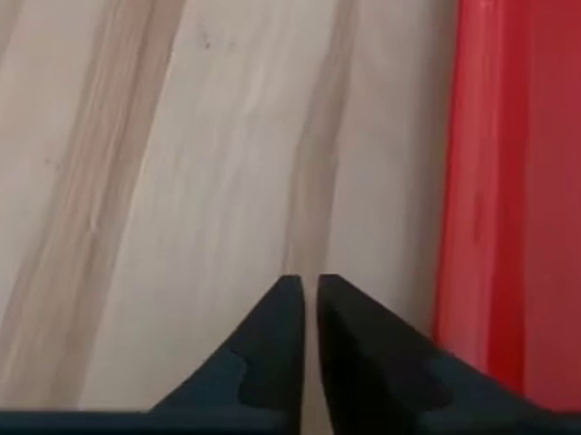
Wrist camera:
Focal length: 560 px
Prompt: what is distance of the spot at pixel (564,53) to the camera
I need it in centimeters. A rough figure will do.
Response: 14 centimeters.

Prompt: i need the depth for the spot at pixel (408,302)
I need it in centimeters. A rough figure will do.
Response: 12 centimeters.

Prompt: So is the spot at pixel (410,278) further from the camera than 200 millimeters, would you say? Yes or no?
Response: No.

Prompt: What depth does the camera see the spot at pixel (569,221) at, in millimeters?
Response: 124 millimeters.

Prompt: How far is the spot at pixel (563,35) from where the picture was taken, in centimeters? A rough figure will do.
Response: 14 centimeters.

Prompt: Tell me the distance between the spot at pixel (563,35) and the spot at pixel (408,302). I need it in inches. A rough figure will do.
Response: 3 inches.

